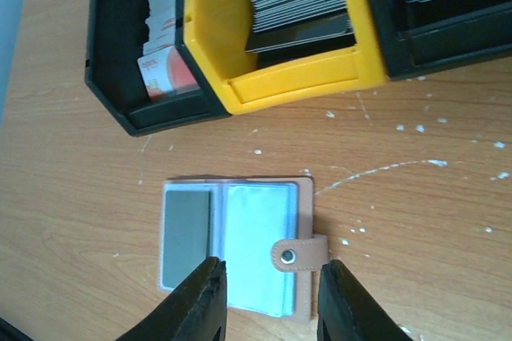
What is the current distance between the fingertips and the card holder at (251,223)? 18.0 centimetres.
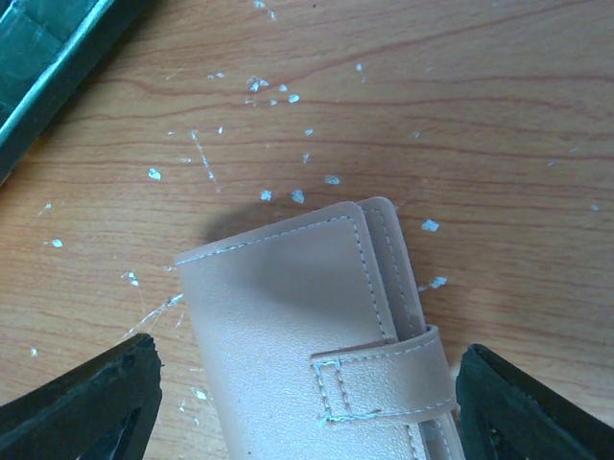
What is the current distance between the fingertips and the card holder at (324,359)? 1.2 centimetres.
